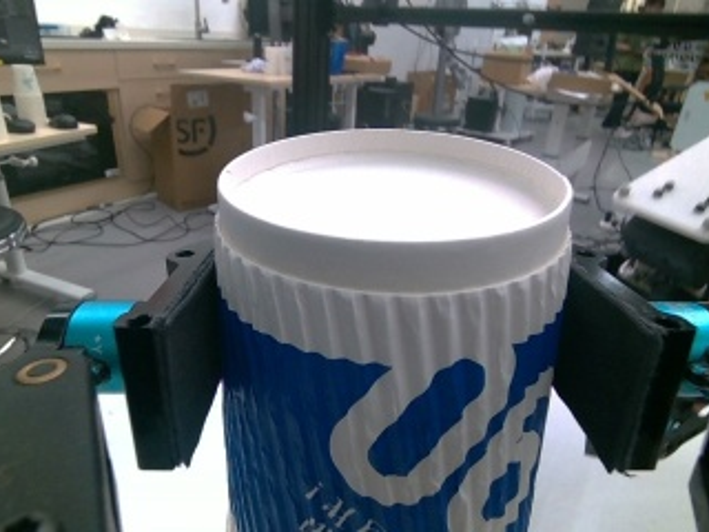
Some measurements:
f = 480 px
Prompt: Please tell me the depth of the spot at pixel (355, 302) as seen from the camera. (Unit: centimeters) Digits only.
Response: 6.6

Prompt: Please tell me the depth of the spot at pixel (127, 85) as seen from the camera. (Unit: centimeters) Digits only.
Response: 246.1

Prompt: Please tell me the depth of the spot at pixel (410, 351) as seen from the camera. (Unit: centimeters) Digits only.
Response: 6.8

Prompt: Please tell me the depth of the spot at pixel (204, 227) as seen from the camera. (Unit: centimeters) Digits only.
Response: 236.8

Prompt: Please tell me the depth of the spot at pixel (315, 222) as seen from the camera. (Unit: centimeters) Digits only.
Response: 7.3

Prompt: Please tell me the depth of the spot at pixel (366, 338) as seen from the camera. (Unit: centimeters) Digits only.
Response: 6.7

